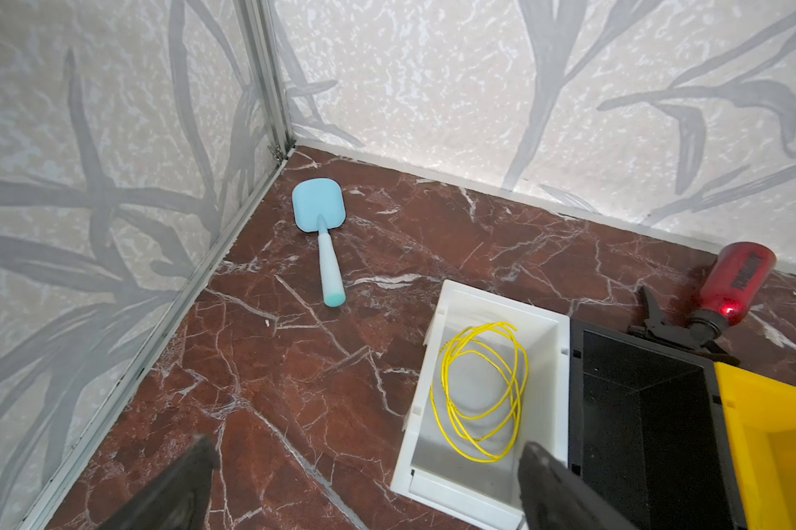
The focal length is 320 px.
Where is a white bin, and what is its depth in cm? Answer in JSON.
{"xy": [472, 490], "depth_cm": 27.4}
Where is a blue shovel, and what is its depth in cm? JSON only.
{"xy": [319, 209], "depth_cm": 45.3}
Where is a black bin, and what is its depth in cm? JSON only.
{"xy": [651, 458], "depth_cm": 30.9}
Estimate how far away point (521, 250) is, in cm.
44.0
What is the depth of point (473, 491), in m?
0.270
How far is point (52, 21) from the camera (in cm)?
25.3
